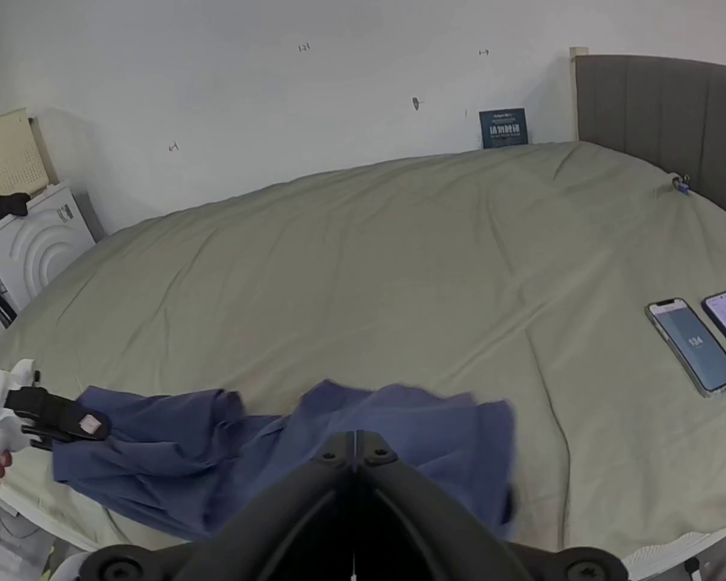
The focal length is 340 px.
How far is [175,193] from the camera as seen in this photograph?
1.31 metres

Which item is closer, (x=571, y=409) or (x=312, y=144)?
(x=571, y=409)

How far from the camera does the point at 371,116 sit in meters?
1.11

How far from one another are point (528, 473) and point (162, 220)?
1377 millimetres

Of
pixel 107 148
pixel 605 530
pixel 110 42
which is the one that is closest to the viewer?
pixel 605 530

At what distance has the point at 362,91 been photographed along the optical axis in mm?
1062

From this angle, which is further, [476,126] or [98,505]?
[476,126]

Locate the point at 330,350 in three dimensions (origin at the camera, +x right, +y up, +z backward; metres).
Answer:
(-0.038, -0.071, -0.400)

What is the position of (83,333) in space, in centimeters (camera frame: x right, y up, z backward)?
(-60.0, -9.3, -56.6)

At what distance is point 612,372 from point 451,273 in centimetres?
25.5

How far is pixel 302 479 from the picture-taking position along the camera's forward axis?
0.248 feet

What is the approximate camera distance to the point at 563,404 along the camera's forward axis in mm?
271

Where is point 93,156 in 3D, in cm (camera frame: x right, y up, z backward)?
(-127.8, 64.3, -119.7)

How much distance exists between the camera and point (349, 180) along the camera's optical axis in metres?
0.97

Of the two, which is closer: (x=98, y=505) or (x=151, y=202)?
(x=98, y=505)

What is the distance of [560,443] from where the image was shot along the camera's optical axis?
0.24 meters

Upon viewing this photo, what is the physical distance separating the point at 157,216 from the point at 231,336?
4.125 ft

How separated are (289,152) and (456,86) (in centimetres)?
65.8

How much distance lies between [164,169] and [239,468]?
140.4 cm

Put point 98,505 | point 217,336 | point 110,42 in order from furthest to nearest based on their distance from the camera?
point 110,42, point 217,336, point 98,505

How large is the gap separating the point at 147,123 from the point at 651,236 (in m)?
1.66

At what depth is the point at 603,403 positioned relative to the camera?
0.845ft

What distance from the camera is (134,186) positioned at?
50.86 inches
